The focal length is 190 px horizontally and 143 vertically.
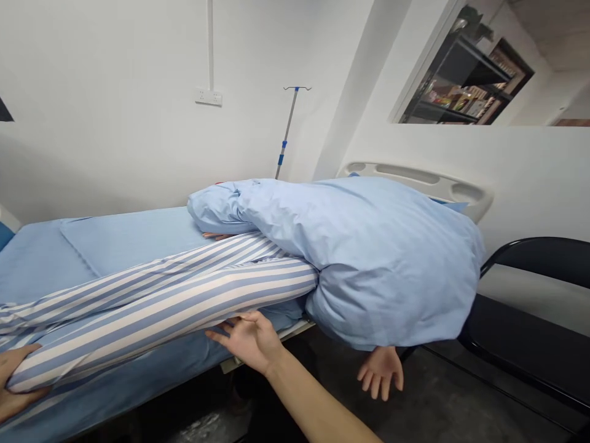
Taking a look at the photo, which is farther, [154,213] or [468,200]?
[468,200]

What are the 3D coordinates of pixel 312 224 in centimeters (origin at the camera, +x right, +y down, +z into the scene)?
(3.7, 1.0, 48.8)

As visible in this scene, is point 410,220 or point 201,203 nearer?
point 410,220

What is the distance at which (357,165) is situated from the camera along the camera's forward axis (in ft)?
5.169

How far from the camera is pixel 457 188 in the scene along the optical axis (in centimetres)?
128.6

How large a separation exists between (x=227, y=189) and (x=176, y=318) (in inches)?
24.32

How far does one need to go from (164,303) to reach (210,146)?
1526 millimetres

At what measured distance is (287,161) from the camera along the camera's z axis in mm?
1581

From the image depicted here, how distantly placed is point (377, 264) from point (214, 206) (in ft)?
1.817

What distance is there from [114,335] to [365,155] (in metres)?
1.686

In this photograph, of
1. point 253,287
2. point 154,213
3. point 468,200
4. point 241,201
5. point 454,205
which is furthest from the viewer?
point 468,200

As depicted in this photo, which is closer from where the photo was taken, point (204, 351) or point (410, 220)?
point (204, 351)

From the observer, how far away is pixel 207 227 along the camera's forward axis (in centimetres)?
80.8

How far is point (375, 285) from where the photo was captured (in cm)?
43.4

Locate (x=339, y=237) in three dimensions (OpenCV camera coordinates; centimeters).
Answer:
(9.6, 4.7, 46.5)

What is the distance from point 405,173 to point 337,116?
65.3 centimetres

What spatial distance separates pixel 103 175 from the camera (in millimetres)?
1197

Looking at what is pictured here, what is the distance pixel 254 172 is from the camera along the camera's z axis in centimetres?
157.7

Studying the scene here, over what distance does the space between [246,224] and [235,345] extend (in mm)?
476

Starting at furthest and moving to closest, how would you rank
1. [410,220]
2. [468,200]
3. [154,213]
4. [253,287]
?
[468,200] → [154,213] → [410,220] → [253,287]

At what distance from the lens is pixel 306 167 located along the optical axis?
5.218 ft

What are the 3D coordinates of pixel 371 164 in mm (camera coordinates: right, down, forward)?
(520, -536, 1498)

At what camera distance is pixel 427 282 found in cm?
45.6
